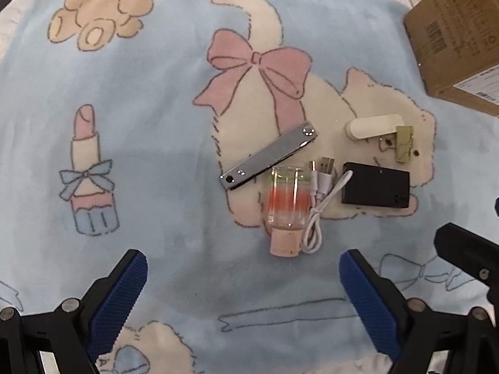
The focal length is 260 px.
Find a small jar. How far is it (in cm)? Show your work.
Position in the image: (289, 202)
Edges: (283, 257), (293, 166)
Size in the image = √((293 − 283)² + (257 − 166)²) = 92 px
Physical size ≈ 6.5 cm
Distance = focal length × physical size ÷ size in the image = 260 × 6.5 ÷ 92 = 18.4 cm
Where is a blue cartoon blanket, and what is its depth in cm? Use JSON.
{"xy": [141, 78], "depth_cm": 17.6}
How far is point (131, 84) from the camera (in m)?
0.174
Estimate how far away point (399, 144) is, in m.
0.198
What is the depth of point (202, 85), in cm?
18.3
